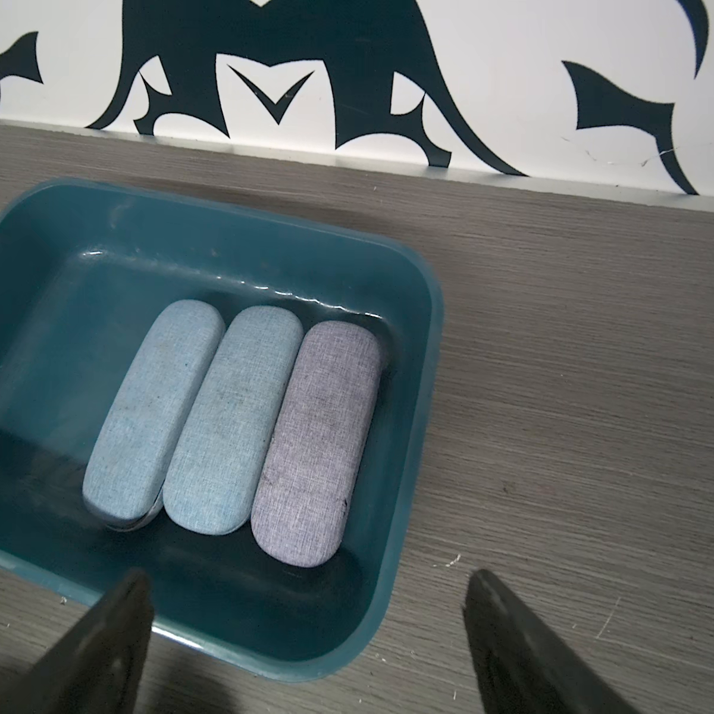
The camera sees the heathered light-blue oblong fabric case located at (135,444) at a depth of 27.0 centimetres.
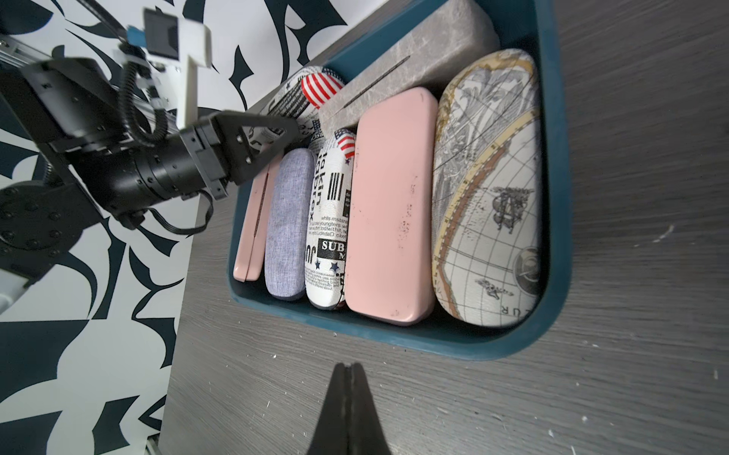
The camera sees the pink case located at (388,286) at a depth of 18.3 centimetres.
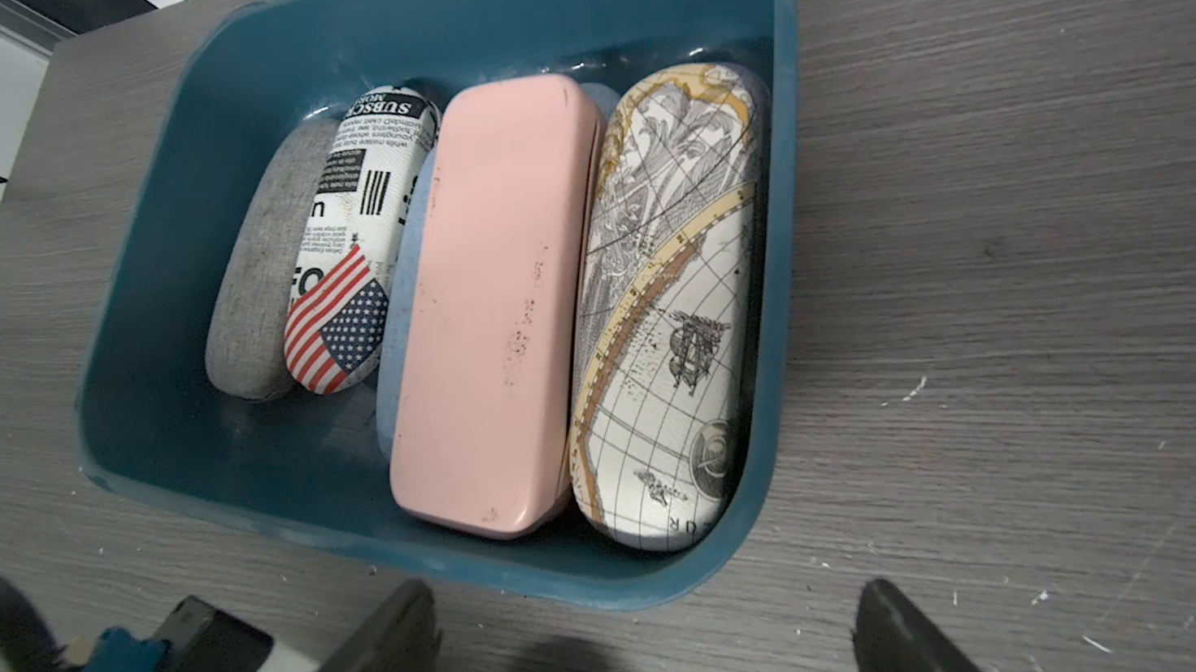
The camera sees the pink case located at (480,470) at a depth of 19.6 centimetres.
